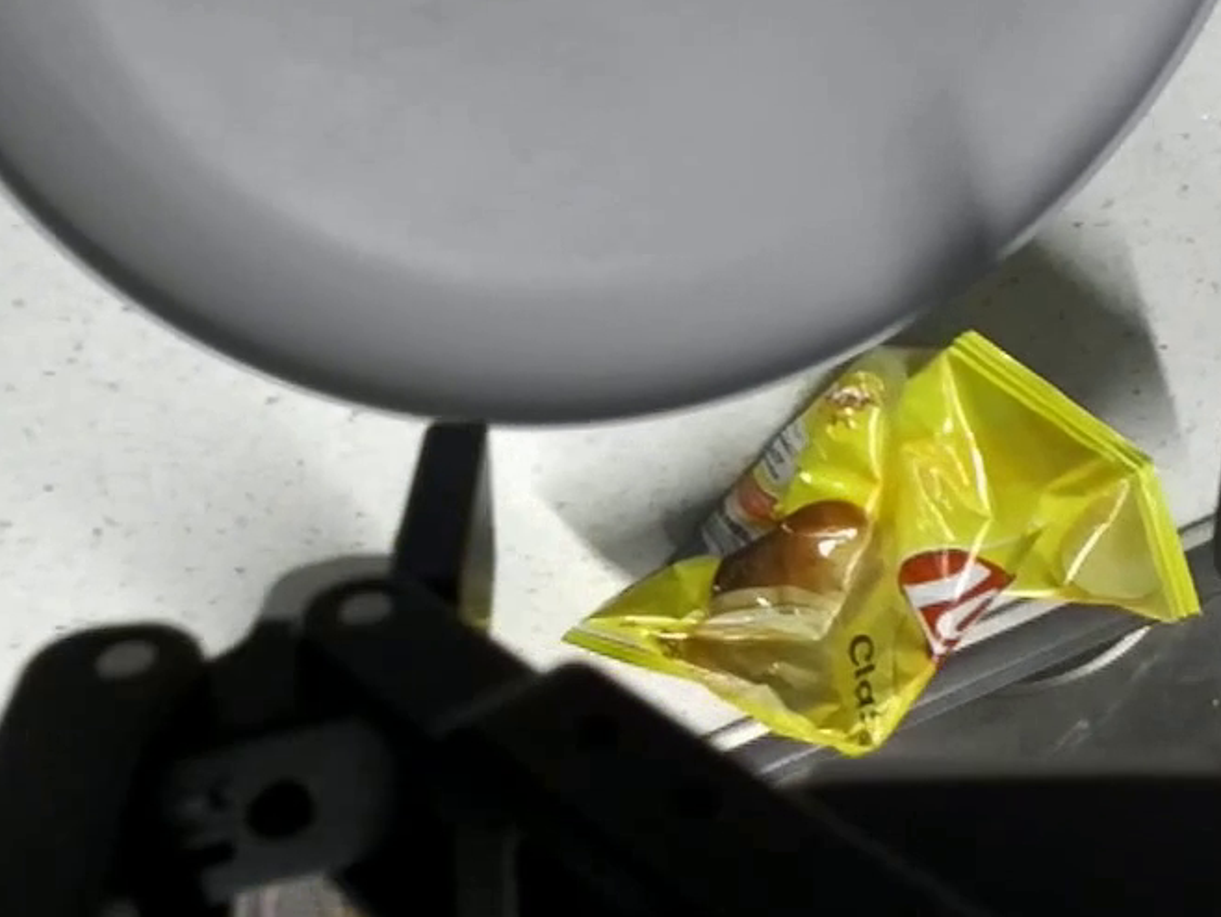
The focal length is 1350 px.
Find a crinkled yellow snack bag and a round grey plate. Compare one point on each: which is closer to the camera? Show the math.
Crinkled yellow snack bag: at (949, 492), depth ≈ 32.0 cm
Round grey plate: at (537, 15), depth ≈ 27.7 cm
Depths: 27.7 < 32.0
Closer to the camera: round grey plate
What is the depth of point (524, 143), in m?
0.29
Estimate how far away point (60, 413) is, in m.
0.32
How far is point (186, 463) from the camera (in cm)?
34.0
